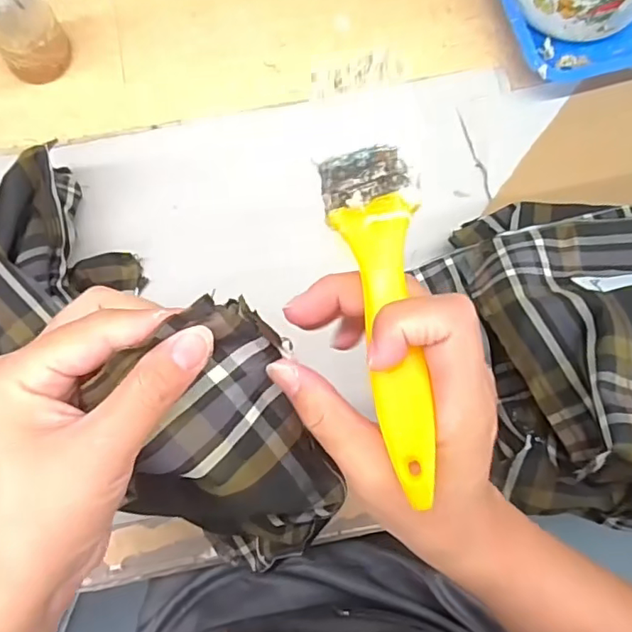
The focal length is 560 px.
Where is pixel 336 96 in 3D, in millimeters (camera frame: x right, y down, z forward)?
(17, -206, 534)

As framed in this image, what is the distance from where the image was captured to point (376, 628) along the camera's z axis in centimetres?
40.8

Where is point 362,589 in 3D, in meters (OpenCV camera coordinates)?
(0.040, 0.241, 0.483)

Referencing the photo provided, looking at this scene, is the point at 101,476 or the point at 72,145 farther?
the point at 72,145

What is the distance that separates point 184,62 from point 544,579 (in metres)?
0.532

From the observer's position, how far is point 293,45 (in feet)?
1.833

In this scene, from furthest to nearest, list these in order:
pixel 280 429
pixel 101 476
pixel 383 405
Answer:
pixel 280 429 > pixel 383 405 > pixel 101 476

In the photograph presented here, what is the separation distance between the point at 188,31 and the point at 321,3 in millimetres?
136

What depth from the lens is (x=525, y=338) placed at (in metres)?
0.377

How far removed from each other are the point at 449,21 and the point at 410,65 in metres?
0.066

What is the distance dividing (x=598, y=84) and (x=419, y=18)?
18.3 cm

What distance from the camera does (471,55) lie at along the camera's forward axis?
21.80 inches

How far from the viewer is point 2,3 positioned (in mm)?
457

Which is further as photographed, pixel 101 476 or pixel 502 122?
pixel 502 122

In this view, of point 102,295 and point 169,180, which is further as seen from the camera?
point 169,180

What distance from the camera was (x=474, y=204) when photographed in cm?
51.3

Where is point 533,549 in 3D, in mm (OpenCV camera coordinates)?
(96, 103, 247)

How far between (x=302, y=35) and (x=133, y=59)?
16.9cm

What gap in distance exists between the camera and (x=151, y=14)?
1.853 feet

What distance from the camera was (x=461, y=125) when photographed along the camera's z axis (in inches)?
20.89

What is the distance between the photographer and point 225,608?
0.497 m

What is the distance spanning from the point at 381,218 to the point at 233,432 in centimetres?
10.3

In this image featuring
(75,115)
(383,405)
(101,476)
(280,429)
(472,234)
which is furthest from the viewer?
(75,115)
